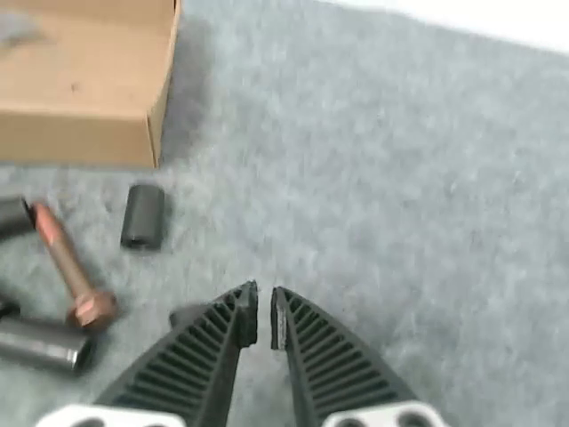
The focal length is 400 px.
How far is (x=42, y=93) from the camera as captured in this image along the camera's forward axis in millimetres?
258

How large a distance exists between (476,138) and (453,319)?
16.4 centimetres

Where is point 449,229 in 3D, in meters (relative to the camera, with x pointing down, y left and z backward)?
(0.010, -0.097, -0.251)

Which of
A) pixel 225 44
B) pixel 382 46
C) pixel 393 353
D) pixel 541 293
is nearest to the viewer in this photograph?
pixel 393 353

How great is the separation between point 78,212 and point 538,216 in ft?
0.938

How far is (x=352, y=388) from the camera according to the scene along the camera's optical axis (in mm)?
81

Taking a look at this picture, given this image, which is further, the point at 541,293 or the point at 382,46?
the point at 382,46

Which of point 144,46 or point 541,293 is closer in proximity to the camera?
point 541,293

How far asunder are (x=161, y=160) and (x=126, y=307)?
0.093 m

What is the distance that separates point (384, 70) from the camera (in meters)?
0.343

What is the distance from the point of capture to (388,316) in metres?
0.204

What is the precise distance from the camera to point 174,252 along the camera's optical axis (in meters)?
0.203

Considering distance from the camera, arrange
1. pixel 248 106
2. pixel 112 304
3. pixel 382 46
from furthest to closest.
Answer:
pixel 382 46 > pixel 248 106 > pixel 112 304

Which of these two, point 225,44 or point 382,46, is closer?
point 225,44

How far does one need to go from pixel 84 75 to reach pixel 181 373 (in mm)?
259

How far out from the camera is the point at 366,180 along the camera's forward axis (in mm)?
263

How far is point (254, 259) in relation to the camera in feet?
0.684

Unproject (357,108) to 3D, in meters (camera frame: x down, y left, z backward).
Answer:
(-0.080, -0.048, -0.306)

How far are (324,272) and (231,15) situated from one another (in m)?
0.255

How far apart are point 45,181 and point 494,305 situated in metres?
0.255

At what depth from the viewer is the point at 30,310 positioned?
0.574 feet

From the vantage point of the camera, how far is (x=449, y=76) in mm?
357

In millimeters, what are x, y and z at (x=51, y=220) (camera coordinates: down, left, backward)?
(3, 117, -193)
